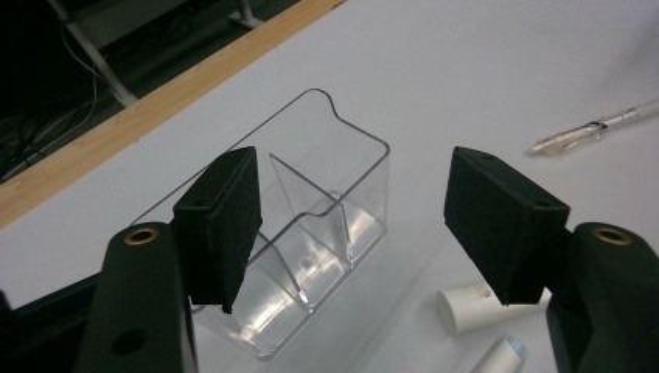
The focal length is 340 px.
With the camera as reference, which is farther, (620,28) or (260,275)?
(620,28)

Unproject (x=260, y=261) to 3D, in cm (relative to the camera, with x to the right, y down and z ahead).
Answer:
(-2.9, 3.2, 14.3)

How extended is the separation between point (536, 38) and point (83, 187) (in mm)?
495

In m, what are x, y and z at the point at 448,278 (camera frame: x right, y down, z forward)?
(0.079, 0.061, 0.224)

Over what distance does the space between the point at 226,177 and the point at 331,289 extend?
0.536 ft

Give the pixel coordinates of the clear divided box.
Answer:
(311, 233)

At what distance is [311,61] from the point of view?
39.8 cm

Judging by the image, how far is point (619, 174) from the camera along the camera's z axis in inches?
9.98

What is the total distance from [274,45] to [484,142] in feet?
1.023

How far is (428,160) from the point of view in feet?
0.938

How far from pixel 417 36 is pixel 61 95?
175.1 cm

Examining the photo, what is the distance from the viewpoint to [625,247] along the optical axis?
0.067m

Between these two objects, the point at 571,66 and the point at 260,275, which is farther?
the point at 571,66

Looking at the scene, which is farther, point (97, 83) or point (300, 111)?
point (97, 83)

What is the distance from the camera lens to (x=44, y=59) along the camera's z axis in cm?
138.9

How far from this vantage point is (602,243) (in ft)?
0.225

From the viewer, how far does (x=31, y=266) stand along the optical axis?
275 mm

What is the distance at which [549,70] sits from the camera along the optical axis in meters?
0.333
